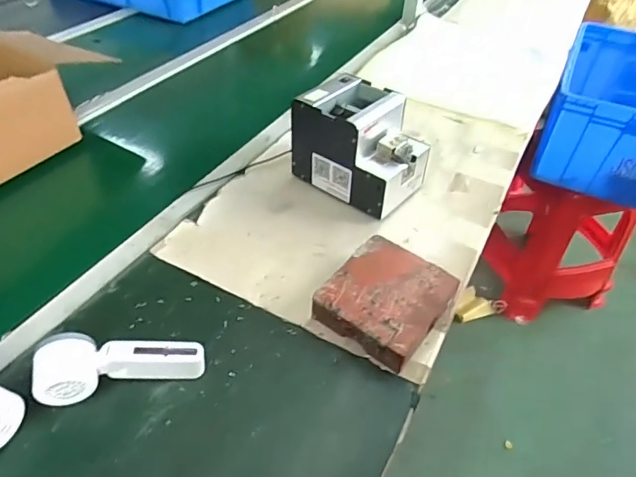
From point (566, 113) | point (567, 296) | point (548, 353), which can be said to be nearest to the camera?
point (566, 113)

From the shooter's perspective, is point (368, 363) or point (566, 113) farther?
point (566, 113)

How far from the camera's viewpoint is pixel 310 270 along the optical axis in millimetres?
652

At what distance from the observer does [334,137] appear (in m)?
0.693

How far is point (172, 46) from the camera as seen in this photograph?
1.280 meters

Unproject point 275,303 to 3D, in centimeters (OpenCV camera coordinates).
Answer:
(-5.5, 8.3, 61.1)

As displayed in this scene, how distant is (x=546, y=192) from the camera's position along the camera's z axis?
1.283 m

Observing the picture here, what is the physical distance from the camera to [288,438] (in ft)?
1.599

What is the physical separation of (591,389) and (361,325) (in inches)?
36.11

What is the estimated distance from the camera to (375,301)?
1.863 ft

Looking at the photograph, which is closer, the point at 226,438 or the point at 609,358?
the point at 226,438

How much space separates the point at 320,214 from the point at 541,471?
3.036 ft

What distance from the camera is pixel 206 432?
48.8 cm

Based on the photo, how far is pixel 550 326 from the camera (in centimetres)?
163.4

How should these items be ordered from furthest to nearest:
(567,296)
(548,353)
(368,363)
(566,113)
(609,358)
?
(609,358) > (567,296) > (548,353) > (566,113) > (368,363)

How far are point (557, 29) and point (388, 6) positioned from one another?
1.036 metres

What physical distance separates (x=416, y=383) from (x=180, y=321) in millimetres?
291

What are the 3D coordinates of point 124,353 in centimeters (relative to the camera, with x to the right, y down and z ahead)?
(-20.7, 12.3, 51.0)

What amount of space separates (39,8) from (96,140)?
0.772 metres

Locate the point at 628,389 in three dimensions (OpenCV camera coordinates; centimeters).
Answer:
(101.6, 49.3, 155.8)

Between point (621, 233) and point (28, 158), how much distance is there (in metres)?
1.474

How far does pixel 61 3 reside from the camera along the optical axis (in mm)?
1422

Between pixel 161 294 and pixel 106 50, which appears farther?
pixel 106 50
